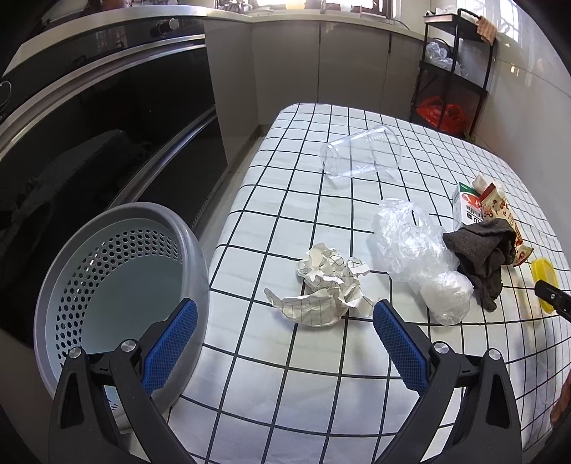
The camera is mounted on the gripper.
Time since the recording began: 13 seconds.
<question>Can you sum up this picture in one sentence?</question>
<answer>A gripper with blue pads is held over a white table with a black grid pattern, where crumpled paper, plastic bags and other odds and ends are lying near a grey bin.</answer>
<question>Say how much deeper the point located at x=466, y=205 sits than the crumpled paper ball located at x=327, y=285. [cm] Number only.</question>
<answer>6.6</answer>
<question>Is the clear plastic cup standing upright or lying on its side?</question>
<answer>Lying on its side.</answer>
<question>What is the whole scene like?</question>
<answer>It looks like a kitchen, with glossy dark appliance fronts, grey cabinets and a black shelf rack in the background. A white grid-patterned table holds scattered items such as a crumpled paper, a clear cup, whitish plastic bags and a dark cloth-like item. A grey bin with small holes stands on the left, and black gripper parts with blue pads reach in from the bottom.</answer>
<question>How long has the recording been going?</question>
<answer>The recording has been going for 13 seconds.</answer>
